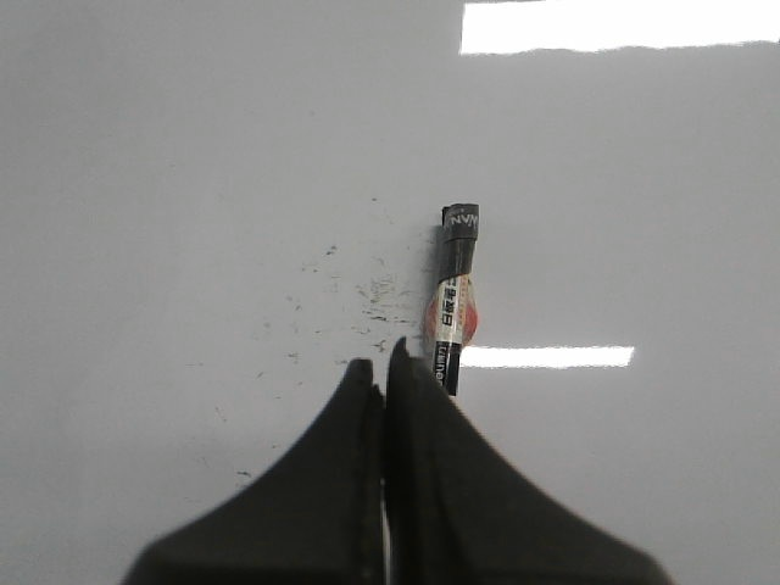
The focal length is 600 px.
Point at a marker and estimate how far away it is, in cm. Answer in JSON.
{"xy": [451, 323], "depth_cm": 32.7}
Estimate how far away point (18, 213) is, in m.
0.36
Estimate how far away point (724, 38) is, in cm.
39.1
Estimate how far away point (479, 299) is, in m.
0.36
